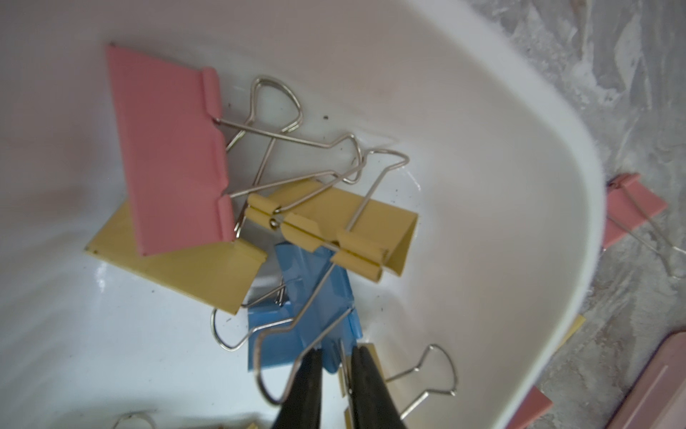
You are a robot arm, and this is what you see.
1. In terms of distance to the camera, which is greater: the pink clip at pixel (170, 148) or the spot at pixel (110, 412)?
spot at pixel (110, 412)
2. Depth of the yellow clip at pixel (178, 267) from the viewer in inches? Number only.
3.3
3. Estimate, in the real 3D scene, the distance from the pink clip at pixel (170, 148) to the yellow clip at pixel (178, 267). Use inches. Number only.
1.5
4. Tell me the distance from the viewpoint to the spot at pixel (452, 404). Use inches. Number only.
3.6
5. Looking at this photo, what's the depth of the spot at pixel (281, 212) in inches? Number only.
3.4
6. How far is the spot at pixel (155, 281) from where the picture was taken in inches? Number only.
3.2
